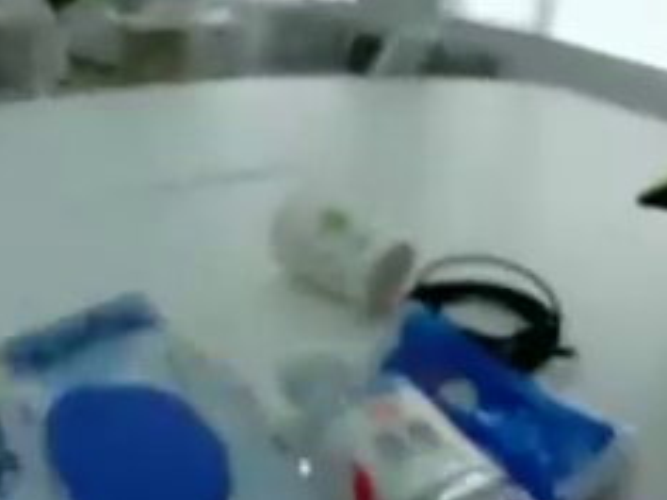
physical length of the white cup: 9.7 centimeters
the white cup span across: 5.1 centimeters
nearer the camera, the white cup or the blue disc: the blue disc
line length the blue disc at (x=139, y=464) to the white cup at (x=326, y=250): 19.5 centimeters
